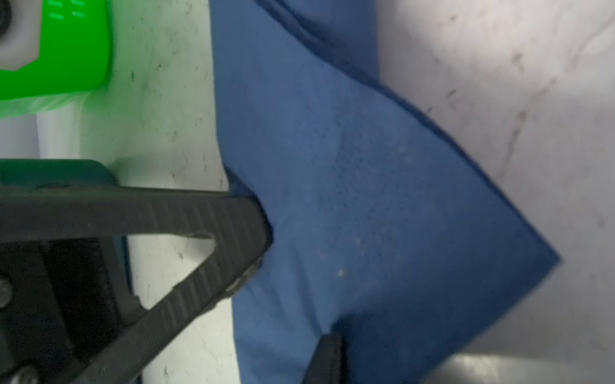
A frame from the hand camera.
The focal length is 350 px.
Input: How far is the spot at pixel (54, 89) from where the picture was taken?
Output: 26.2 centimeters
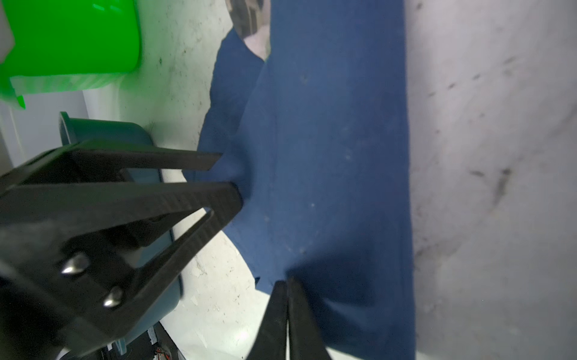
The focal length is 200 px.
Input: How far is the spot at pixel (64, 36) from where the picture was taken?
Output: 15.8 centimeters
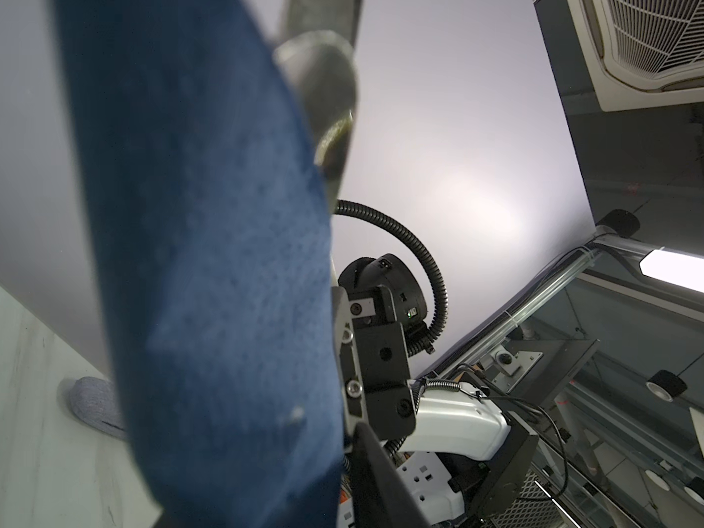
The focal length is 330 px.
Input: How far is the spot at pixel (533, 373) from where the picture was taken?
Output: 77.2 centimeters
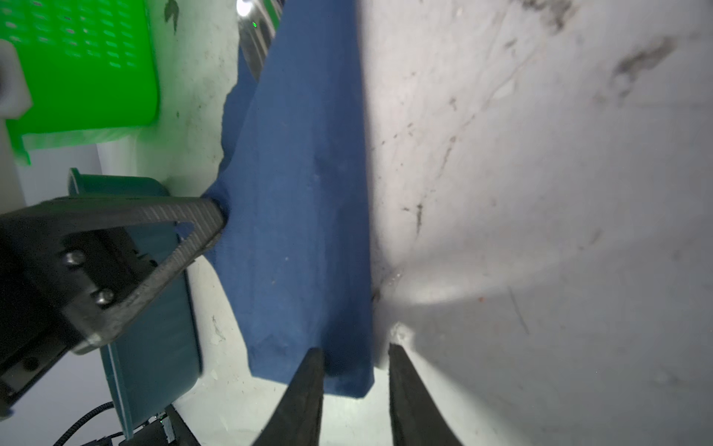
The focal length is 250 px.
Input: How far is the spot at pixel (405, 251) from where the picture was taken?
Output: 9.7 centimeters
